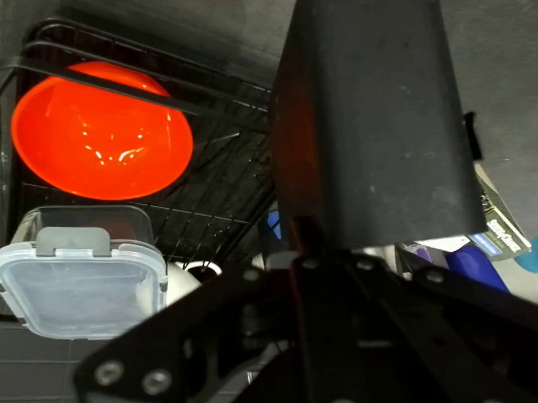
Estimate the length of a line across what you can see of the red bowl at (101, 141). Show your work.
Real span ≈ 13.8 cm
Edges: (11, 121), (184, 168)
Span in the image = √((184 - 11)² + (168 - 121)²) = 179 px
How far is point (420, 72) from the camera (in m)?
0.129
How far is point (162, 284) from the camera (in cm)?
39.5
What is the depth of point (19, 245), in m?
0.345
